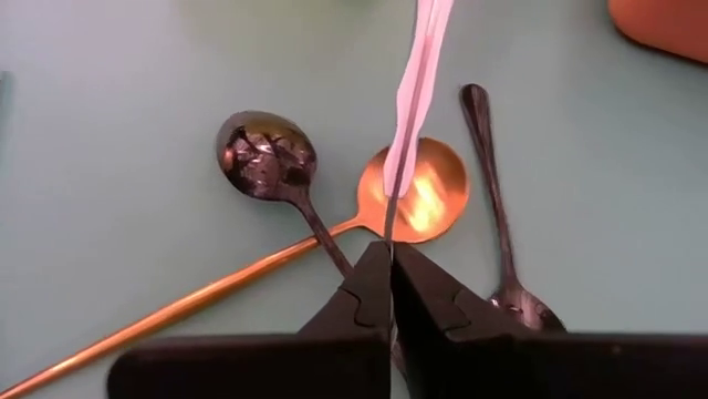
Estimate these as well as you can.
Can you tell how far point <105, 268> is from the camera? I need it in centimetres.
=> 15.9 centimetres.
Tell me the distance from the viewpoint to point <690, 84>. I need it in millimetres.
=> 229 millimetres.
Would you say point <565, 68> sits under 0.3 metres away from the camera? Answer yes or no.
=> Yes.
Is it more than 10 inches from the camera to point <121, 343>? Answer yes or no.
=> No.
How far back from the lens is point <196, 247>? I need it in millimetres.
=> 166 millimetres.
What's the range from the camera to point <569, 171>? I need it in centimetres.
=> 19.8 centimetres.
